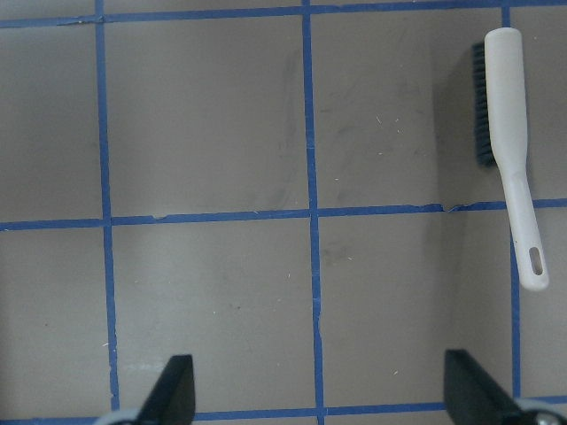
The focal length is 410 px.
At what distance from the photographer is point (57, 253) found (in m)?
0.485

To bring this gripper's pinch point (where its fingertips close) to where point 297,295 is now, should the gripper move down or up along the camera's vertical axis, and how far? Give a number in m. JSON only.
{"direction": "down", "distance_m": 0.042}

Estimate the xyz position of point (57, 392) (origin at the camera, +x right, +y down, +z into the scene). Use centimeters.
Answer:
(-27.9, 22.0, 48.9)

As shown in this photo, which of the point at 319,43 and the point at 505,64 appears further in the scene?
the point at 319,43

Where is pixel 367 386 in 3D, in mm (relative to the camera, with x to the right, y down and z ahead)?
(94, 213, 493)

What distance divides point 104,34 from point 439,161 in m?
0.423

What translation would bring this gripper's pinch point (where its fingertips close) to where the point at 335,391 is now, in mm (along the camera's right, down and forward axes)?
(45, 159, 333)

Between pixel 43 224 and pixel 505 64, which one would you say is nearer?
pixel 505 64

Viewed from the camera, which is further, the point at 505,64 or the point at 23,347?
the point at 23,347

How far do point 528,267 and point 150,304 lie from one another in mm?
415

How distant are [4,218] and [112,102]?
0.188 m

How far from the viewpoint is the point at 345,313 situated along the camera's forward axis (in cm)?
49.1

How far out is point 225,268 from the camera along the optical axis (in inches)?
19.22

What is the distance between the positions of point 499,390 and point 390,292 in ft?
1.256

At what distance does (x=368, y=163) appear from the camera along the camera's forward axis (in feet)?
1.598

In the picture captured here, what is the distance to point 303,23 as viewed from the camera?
0.482 metres

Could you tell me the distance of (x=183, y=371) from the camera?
5.20 inches

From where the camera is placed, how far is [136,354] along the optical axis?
0.489 metres

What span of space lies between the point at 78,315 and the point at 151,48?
1.078 feet

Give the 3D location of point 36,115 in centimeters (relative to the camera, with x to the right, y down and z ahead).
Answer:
(-29.7, -11.1, 48.0)

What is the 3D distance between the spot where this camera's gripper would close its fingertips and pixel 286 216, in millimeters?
332

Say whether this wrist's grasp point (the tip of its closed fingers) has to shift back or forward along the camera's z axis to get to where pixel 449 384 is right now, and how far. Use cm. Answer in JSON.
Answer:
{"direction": "back", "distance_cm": 1.8}

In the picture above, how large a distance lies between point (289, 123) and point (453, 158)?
200 mm

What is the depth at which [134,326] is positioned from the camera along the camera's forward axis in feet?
1.602

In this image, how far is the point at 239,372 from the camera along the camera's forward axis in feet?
1.611
